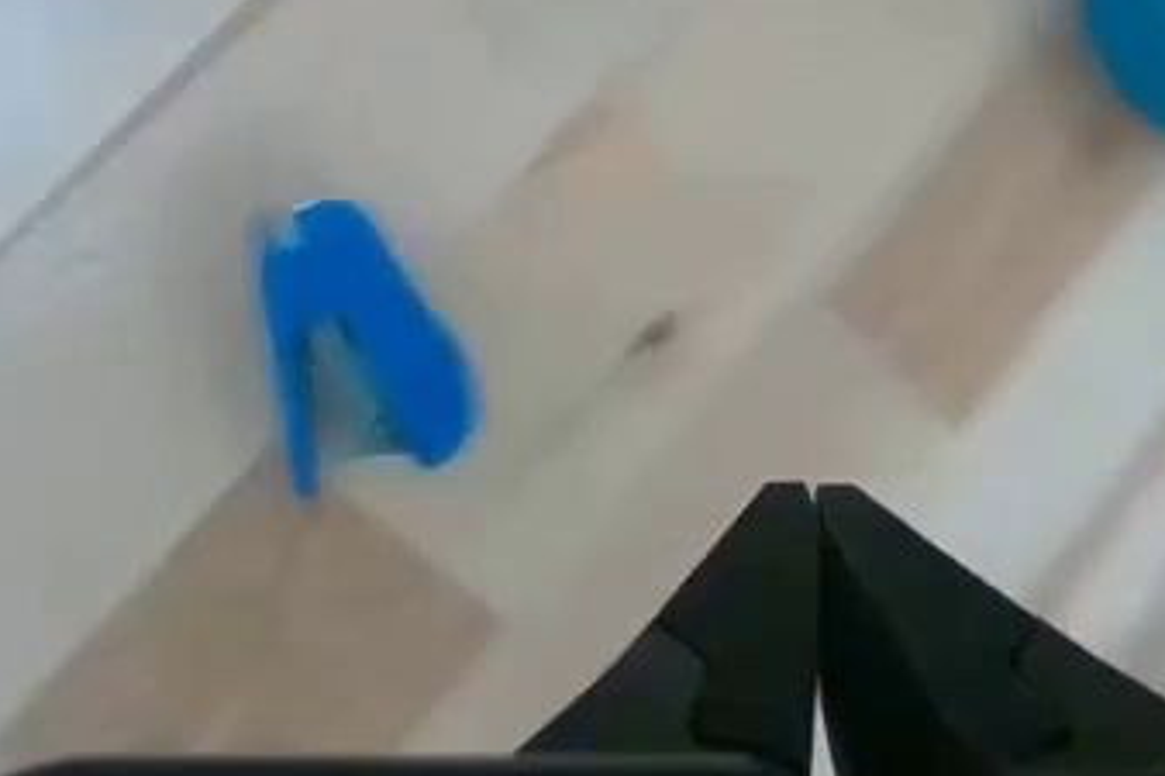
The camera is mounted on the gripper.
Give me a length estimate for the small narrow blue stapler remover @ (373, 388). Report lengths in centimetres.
4 centimeters
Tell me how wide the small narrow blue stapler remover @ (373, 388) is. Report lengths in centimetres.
2 centimeters
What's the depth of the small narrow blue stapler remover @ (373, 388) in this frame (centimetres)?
15 centimeters
